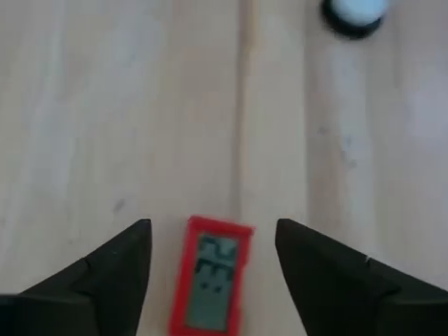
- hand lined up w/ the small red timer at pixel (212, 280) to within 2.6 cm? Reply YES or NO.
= NO.
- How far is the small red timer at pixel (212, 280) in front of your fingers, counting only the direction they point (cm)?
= 2.9
